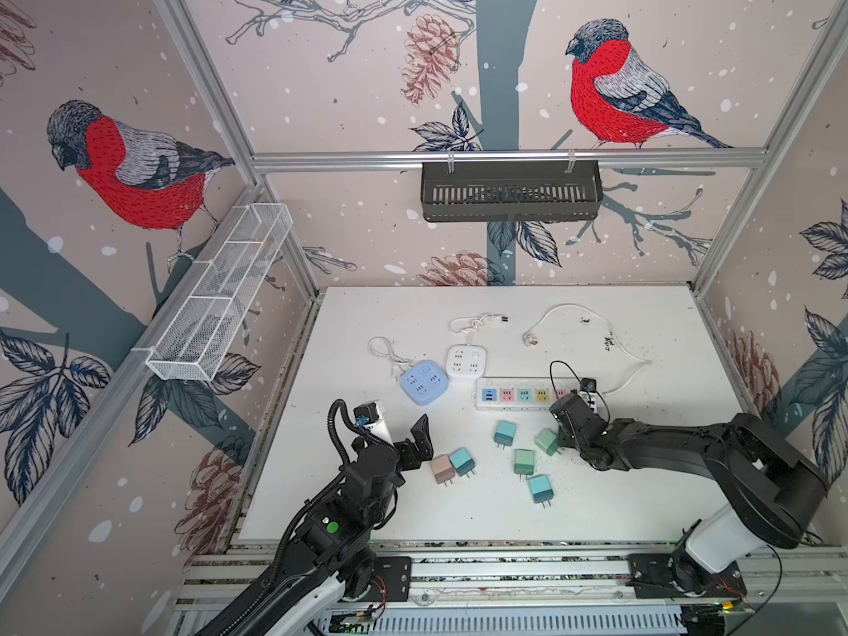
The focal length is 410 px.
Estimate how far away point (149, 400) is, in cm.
69.3
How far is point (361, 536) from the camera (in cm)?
58.5
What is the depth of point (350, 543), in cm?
56.8
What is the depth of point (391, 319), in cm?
116.5
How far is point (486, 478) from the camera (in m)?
0.87
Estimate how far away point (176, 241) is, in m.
0.76
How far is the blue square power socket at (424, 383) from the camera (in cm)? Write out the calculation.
Opposite edges: (409, 398), (439, 368)
True span ~ 10.4 cm
Span in pixels = sqrt((439 - 409)**2 + (398 - 368)**2) = 42 px
Distance from the camera = focal length * true span / span in pixels = 410 * 10.4 / 42 = 101.5 cm
